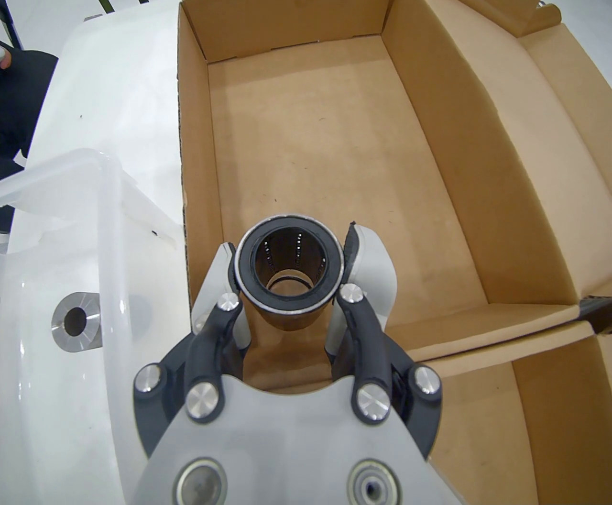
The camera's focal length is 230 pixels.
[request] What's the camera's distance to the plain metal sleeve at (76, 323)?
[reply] ~13.8 centimetres
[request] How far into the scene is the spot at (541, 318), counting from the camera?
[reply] ~10.6 centimetres
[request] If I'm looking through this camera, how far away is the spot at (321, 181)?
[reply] ~20.3 centimetres
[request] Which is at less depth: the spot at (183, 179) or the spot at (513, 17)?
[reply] the spot at (183, 179)
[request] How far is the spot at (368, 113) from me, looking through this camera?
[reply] ~21.8 centimetres
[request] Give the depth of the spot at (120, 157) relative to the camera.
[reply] ~22.7 centimetres
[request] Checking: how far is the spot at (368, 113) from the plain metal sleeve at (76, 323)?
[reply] ~28.7 centimetres
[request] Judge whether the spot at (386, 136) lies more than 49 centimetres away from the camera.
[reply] no
